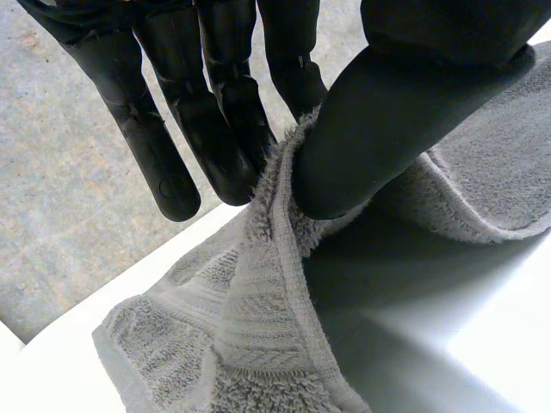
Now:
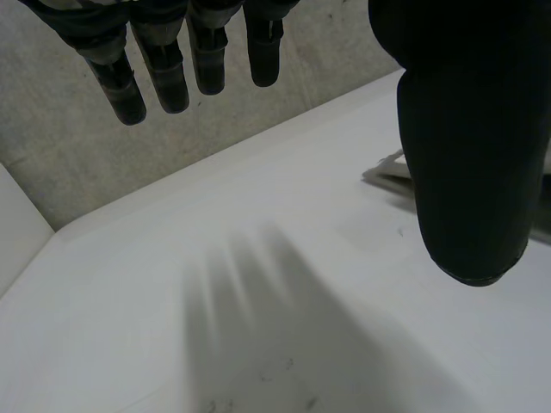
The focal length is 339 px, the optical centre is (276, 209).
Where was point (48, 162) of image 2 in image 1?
[12, 270]
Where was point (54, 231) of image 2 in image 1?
[25, 343]
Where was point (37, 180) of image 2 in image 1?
[2, 292]
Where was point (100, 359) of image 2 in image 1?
out of view
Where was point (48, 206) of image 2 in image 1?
[16, 318]
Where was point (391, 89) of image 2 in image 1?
hidden
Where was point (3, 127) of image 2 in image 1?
out of view
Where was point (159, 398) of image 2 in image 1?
out of view
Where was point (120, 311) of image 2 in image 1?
out of view
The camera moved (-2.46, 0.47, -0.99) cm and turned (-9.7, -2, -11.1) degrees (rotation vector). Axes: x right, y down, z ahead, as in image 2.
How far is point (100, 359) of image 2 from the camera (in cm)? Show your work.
Same point in image 1: out of view, so can't triangulate
Depth: about 22.2 cm
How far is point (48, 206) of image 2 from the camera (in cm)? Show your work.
Same point in image 1: (16, 318)
Lens distortion: small
Corrected for the turn = (16, 318) rotated by (9.7, 2, 11.1) degrees = (31, 208)
Shift in x = 31 - 48 = -17 px
Pixels from centre = 31 - 276 = -245 px
Depth = (focal length * move right - pixels from centre * move ahead) / shift = (339 * (-2.46) - (-245) * (-0.99)) / (-17) = (-833.94 - 242.55) / (-17) = -1076.49 / (-17) = 63.3 cm
